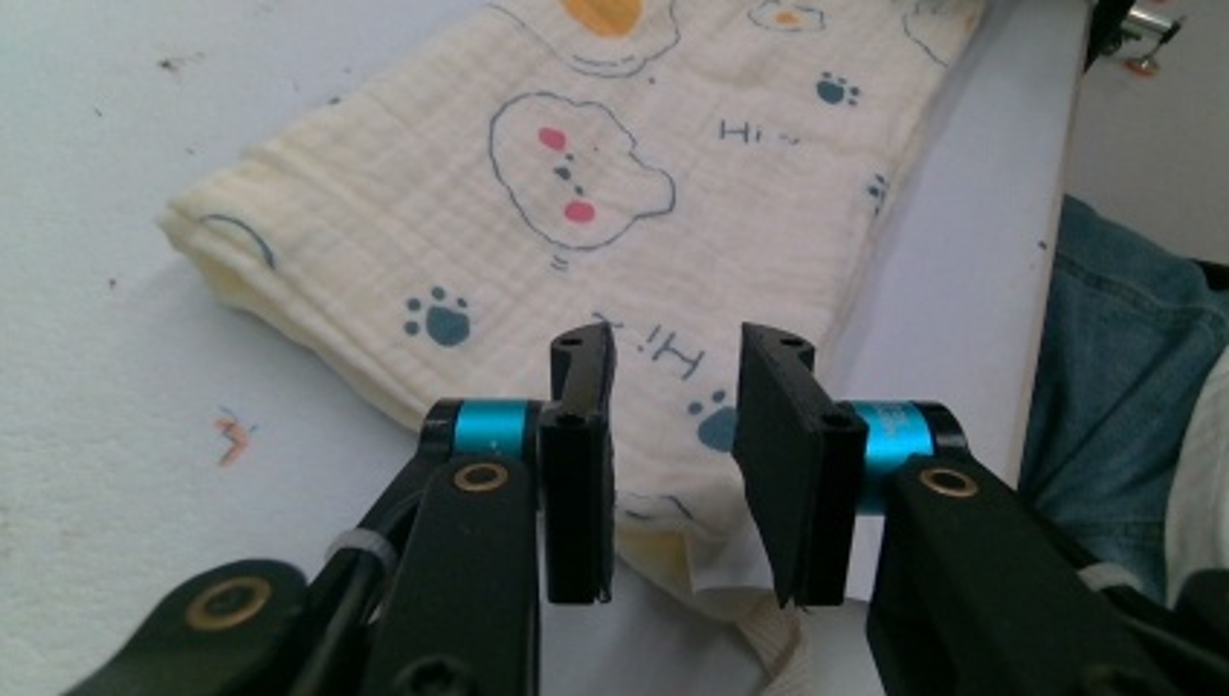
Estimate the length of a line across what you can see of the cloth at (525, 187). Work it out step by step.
Physical span ≈ 14.5 cm
Edges: (319, 111), (849, 308)
Apparent span = √((849 − 319)² + (308 − 111)²) = 565 px
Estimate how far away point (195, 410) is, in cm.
13.0
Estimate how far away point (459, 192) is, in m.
0.16
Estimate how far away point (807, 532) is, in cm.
7.3
